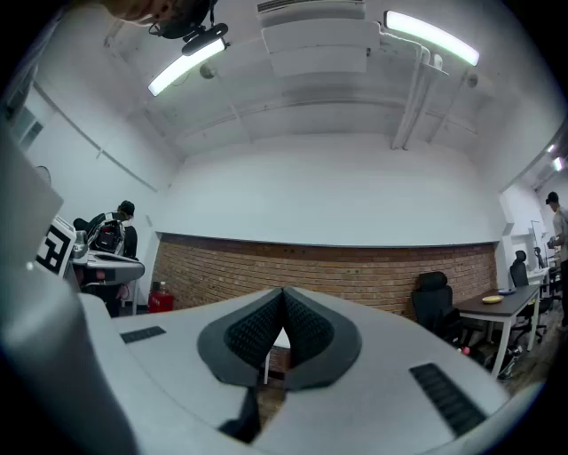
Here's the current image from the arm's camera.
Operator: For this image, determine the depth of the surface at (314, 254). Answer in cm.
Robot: ~126.4 cm.
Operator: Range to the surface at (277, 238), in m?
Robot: ~1.265 m.
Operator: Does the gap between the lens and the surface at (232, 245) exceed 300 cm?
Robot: No.
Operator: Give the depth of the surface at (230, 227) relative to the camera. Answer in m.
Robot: ~1.429 m.
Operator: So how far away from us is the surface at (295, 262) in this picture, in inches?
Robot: ~50.3 in.
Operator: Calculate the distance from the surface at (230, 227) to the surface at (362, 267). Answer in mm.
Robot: ~1404 mm.
